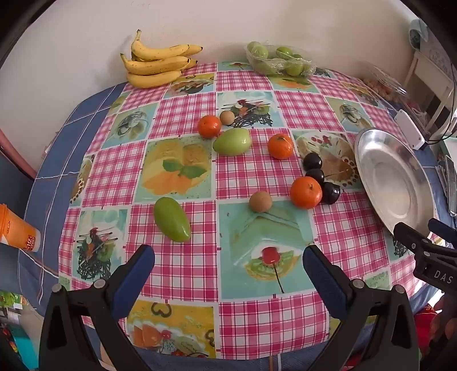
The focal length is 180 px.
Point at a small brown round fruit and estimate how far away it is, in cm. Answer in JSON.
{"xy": [260, 201], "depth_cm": 19.7}
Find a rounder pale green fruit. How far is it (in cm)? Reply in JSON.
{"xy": [283, 52], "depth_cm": 32.4}
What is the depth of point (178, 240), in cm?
18.5
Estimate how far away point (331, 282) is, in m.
0.07
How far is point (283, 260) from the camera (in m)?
0.18
